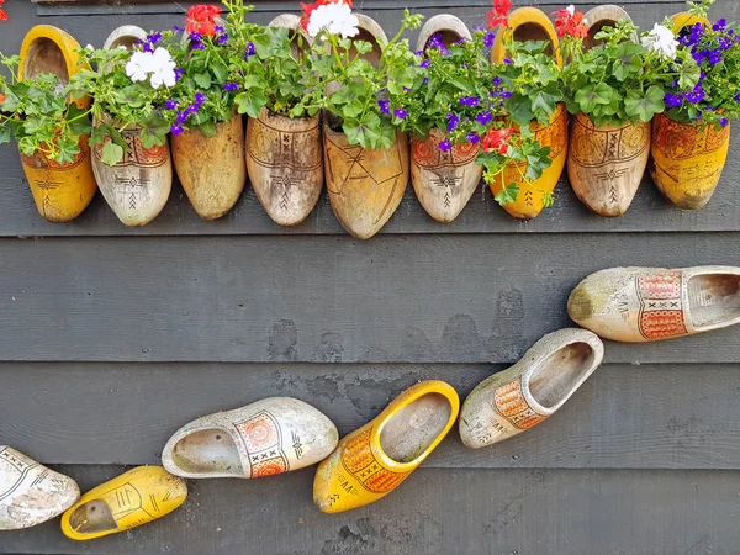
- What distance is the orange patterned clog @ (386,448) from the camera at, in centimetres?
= 148.8
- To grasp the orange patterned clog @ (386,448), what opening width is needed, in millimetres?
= 94
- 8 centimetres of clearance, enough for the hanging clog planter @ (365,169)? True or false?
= False
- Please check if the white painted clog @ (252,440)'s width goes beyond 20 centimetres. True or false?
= False
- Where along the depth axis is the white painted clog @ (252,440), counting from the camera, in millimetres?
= 1435
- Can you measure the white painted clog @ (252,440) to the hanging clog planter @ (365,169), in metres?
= 0.413
